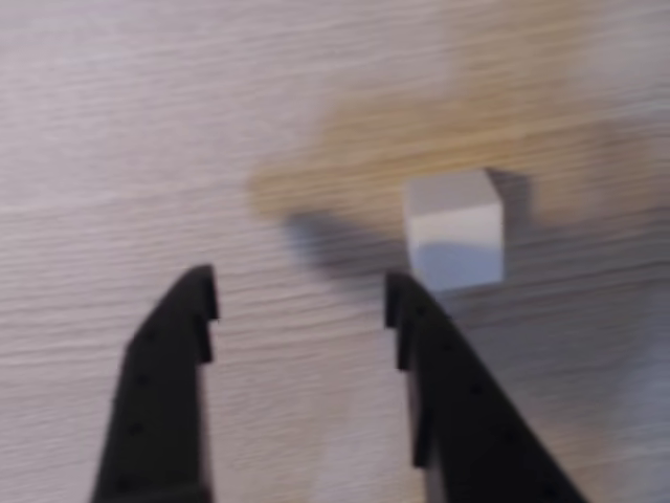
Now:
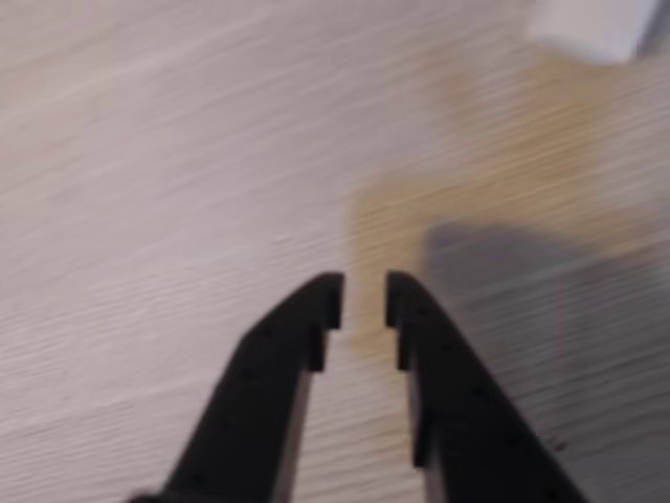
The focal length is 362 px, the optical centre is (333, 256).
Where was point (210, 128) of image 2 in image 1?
out of view
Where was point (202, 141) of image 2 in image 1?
out of view
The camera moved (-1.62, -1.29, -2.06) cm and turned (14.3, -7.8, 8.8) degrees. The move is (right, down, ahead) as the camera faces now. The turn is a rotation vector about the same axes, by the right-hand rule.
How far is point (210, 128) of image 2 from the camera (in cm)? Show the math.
Match in image 1: out of view, so can't triangulate
Estimated depth ≈ 16.6 cm
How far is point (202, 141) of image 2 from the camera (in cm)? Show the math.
Match in image 1: out of view, so can't triangulate
Estimated depth ≈ 16.6 cm
